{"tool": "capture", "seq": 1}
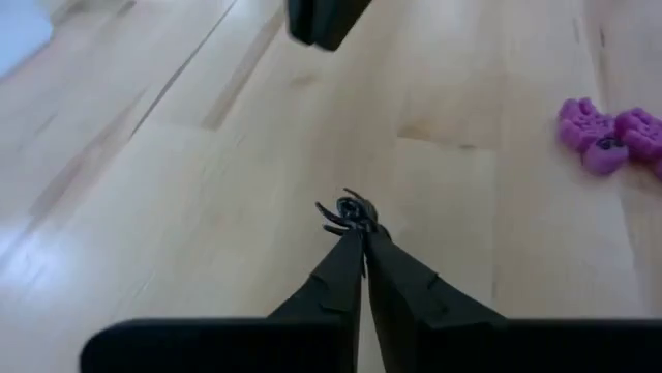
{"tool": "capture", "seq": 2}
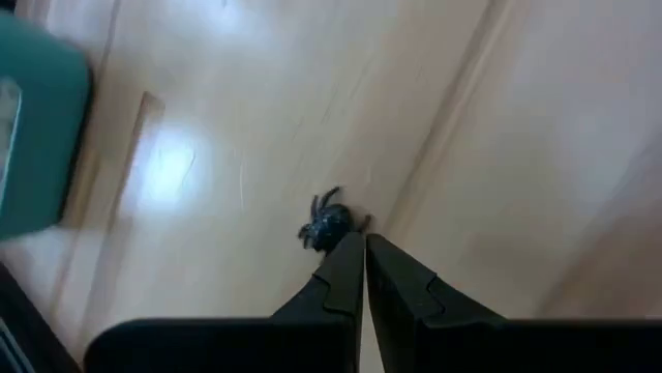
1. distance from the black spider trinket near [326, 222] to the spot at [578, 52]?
Approximately 10.1 cm
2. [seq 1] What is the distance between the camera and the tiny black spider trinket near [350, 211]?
Approximately 13.2 cm
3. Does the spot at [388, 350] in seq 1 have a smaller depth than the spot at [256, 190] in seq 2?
Yes
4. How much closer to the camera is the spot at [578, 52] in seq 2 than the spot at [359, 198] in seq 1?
3.5 cm
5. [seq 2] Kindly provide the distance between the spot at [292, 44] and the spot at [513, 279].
Approximately 12.7 cm
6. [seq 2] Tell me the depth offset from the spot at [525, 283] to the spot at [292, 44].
Approximately 3.7 cm
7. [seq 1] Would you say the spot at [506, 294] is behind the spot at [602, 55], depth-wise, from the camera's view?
No
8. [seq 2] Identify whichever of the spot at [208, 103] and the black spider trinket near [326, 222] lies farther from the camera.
The spot at [208, 103]
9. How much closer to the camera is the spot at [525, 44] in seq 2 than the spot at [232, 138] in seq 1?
5.6 cm
